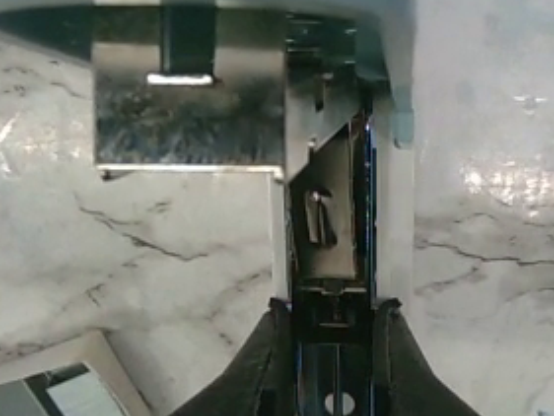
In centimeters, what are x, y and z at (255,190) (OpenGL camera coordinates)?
(-0.4, 0.4, -16.8)

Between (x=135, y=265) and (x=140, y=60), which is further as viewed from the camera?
(x=135, y=265)

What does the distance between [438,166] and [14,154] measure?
8.9 centimetres

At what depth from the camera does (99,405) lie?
0.177 metres

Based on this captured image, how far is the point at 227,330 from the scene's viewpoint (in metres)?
0.181

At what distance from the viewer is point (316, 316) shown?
143 mm

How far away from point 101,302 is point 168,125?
0.119m

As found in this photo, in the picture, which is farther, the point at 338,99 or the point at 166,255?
the point at 166,255

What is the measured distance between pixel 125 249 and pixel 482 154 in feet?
0.264

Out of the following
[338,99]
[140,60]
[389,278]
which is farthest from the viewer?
[389,278]

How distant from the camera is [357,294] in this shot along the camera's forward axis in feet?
0.461

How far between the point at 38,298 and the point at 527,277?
11.1cm

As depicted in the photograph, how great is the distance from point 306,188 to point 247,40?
0.182ft

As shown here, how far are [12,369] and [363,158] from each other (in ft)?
0.353

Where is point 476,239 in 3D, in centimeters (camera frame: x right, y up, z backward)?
(4.3, -0.7, -16.5)

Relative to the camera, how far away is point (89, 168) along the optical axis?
17.0 cm

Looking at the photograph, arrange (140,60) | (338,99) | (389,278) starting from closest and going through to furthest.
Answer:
(140,60)
(338,99)
(389,278)

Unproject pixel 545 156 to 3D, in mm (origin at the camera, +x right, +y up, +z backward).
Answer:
(56, 11, -157)

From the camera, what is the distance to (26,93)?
0.166m

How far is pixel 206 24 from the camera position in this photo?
6.8 centimetres

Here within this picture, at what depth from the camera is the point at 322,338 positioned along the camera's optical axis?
0.475 feet

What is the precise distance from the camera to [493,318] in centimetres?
17.2

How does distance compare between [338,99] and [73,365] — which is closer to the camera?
[338,99]
